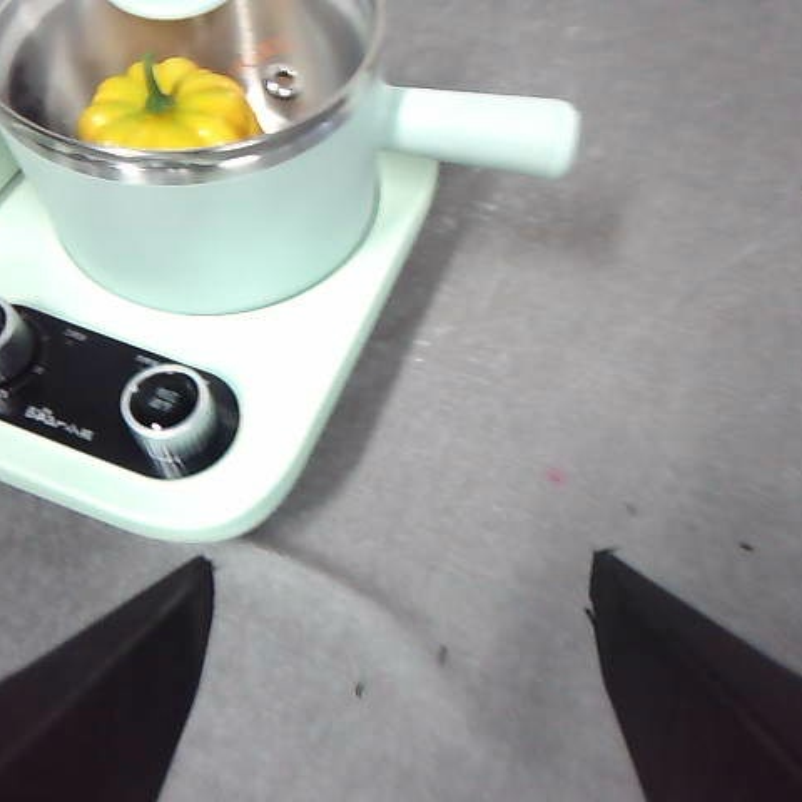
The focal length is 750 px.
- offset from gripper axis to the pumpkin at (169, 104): left: 0.098 meters and up: 0.072 meters
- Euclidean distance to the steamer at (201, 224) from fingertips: 0.198 meters
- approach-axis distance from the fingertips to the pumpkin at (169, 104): 0.240 meters
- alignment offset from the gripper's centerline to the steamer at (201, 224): left: 0.074 meters and up: 0.031 meters
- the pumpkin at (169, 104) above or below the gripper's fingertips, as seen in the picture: above
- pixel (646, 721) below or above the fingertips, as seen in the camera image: below
